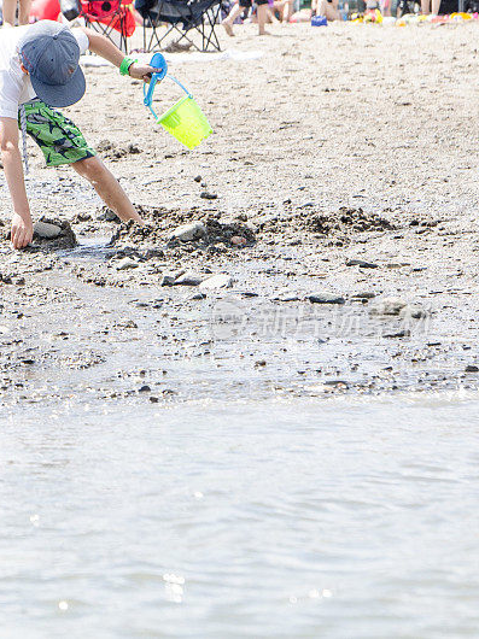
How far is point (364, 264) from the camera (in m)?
10.39
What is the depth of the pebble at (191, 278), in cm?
1005.5
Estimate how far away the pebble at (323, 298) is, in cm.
936.7
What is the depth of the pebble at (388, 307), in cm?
897.7
